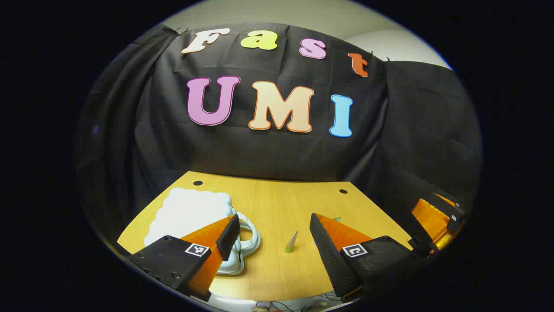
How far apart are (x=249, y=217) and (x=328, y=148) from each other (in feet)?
2.005

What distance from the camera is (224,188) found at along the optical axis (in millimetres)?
672

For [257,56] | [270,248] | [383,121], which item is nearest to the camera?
[270,248]

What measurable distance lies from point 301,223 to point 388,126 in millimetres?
898

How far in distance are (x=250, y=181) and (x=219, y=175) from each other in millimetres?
205

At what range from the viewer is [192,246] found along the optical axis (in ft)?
0.198

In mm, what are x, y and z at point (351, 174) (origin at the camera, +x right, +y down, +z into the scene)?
(550, 140, 908)

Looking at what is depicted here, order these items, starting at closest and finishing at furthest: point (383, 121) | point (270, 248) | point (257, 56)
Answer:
1. point (270, 248)
2. point (257, 56)
3. point (383, 121)

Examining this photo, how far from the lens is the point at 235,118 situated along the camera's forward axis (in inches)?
26.81

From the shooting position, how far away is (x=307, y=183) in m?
0.861

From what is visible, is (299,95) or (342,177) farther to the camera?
(342,177)

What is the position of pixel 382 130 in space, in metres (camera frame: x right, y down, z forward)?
(0.747, -0.223, 0.750)

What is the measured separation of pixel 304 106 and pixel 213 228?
72.7 centimetres

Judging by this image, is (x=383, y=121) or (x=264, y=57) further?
(x=383, y=121)

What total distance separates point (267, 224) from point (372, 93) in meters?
1.060

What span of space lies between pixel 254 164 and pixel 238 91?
18.50 inches

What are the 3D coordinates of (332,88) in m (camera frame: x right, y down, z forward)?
(0.317, -0.455, 0.656)

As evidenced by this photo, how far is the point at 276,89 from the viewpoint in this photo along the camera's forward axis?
635 mm

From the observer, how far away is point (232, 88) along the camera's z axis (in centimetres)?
60.5

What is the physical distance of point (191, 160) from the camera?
0.762 metres

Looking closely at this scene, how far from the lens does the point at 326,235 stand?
0.296 feet

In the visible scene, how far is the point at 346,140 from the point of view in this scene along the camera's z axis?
780mm

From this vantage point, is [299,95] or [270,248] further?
[299,95]
